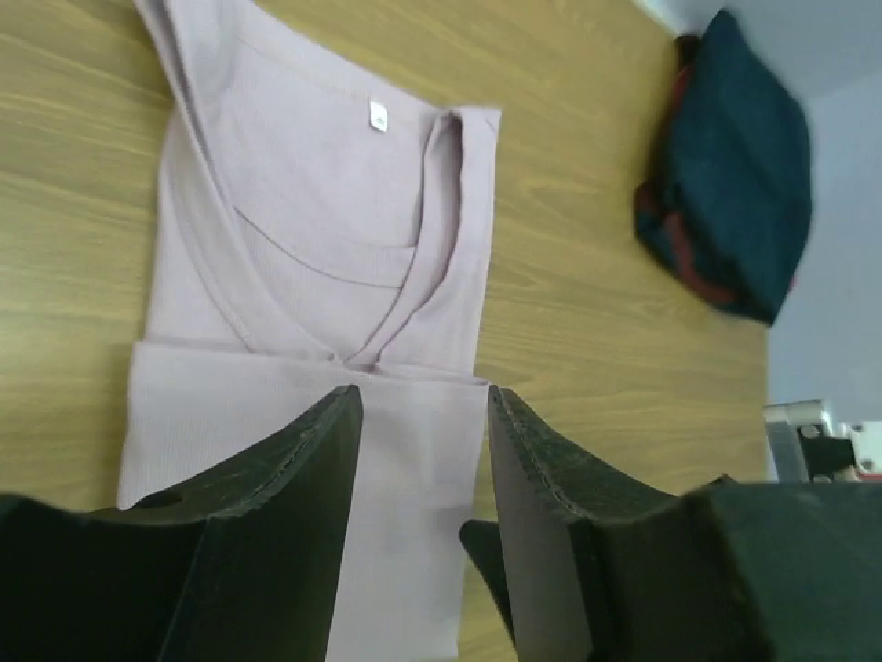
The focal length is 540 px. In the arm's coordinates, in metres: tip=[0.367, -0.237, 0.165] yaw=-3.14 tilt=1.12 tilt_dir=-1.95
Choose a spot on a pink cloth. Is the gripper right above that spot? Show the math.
Pink cloth: pixel (323, 242)
Going straight down, the gripper lands at: (244, 395)
Offset right in the picture ≈ 0.041 m
Offset up in the picture ≈ 0.087 m
Picture right, in the arm's axes = (cos(yaw), sin(yaw)) = (cos(-3.14), sin(-3.14)) = (-1.000, -0.002)
Picture up, in the arm's axes = (-sin(yaw), cos(yaw)) = (0.002, -1.000)
Move = offset right × picture right + offset up × picture up = 0.041 × (-1.000, -0.002) + 0.087 × (0.002, -1.000) = (-0.041, -0.087) m
New position = tip + move = (0.367, -0.237) + (-0.041, -0.087) = (0.326, -0.324) m
Distance to move = √((-0.041)² + (-0.087)²) = 0.096 m
Lined up (within 0.02 m)? 0.096 ≥ 0.02, so no
